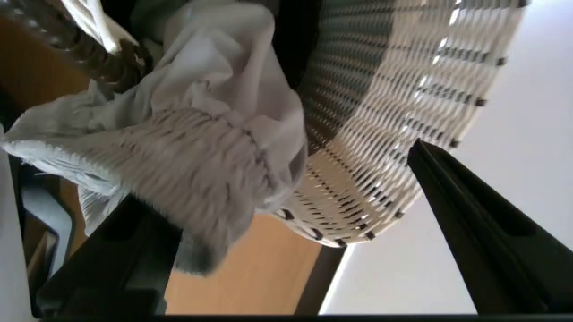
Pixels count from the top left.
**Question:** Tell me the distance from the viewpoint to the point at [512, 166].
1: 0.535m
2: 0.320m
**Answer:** 1

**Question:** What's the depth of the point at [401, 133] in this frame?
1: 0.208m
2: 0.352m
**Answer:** 2

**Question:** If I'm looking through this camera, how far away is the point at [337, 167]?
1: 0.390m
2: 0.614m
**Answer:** 1

